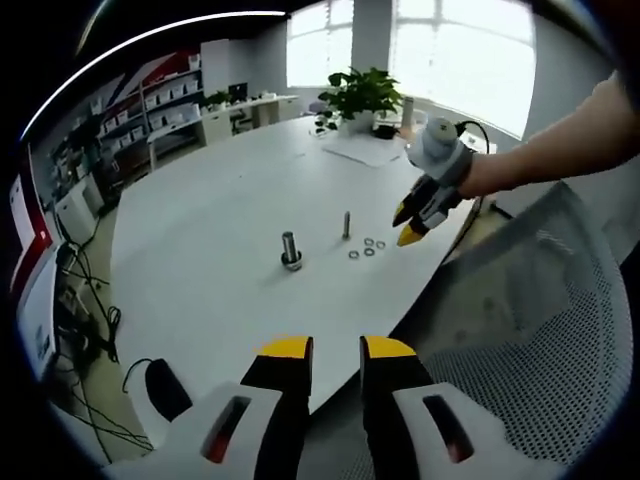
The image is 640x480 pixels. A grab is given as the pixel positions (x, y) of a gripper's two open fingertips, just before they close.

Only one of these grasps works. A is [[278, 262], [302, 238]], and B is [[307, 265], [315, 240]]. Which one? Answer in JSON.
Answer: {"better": "A", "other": "misses"}

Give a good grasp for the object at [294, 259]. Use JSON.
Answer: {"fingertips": [[276, 250], [305, 250]]}

